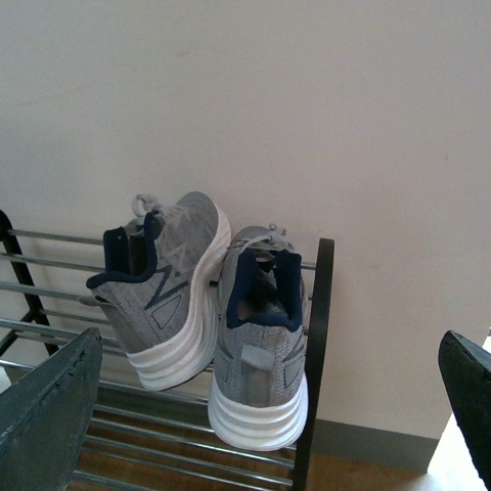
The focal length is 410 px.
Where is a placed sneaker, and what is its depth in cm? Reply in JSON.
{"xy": [163, 258], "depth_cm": 35.7}
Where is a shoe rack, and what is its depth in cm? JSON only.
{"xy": [136, 455], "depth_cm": 85.4}
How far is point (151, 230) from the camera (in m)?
0.362
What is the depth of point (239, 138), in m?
0.500
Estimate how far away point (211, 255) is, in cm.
38.5
